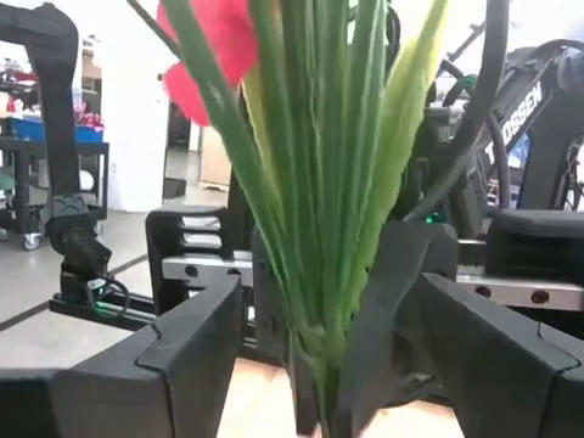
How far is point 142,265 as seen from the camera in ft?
9.572

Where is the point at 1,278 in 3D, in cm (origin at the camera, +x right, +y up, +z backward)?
(-182.0, -37.0, -245.4)

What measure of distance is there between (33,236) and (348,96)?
3565 millimetres

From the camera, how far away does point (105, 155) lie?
3.522 meters

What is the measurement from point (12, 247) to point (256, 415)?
128.17 inches

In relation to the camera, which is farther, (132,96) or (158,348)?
(132,96)

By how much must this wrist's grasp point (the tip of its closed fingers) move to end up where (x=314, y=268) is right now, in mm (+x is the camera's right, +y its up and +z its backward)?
(-6, 8, 22)

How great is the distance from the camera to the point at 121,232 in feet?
11.436

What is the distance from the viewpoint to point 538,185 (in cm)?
41.6

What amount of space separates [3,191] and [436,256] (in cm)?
389.5

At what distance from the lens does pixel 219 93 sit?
80mm

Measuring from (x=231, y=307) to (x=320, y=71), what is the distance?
0.181ft

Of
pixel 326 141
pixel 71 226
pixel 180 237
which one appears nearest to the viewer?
pixel 326 141

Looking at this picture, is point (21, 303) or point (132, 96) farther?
point (132, 96)

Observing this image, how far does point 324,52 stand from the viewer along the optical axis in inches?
3.08

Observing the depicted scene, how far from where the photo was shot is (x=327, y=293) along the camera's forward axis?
3.47 inches

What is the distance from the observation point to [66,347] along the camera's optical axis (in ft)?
6.095

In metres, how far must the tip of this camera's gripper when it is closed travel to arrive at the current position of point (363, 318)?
0.013

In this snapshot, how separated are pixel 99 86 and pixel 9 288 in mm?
2097

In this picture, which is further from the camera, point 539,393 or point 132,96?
point 132,96

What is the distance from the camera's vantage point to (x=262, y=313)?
0.155 meters

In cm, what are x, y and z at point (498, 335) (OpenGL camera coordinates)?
(3.7, -2.1, -7.1)

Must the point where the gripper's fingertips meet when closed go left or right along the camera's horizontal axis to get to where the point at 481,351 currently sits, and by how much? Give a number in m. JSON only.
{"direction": "right", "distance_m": 0.026}

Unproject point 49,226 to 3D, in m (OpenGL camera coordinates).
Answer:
(-0.345, -0.011, -0.557)

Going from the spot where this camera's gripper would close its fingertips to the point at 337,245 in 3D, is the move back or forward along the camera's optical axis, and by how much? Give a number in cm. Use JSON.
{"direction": "back", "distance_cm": 2.2}

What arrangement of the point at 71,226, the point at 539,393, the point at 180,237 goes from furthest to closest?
1. the point at 71,226
2. the point at 180,237
3. the point at 539,393

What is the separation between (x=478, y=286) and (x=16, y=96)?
4178 millimetres
